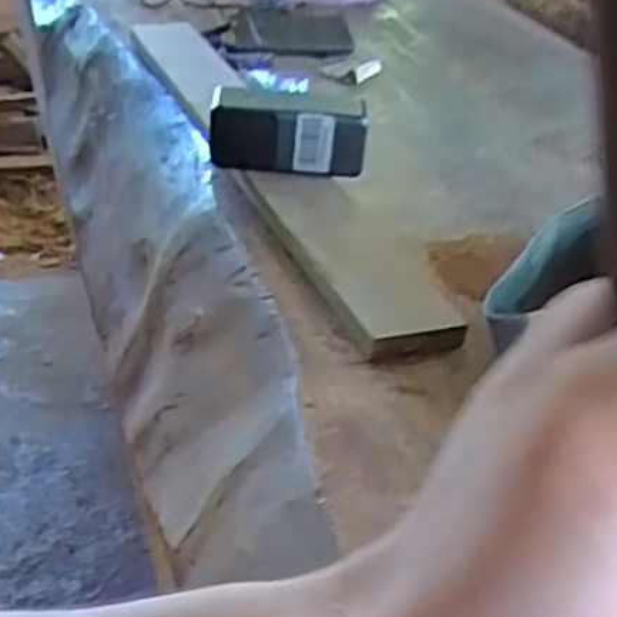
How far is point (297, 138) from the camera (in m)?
0.741
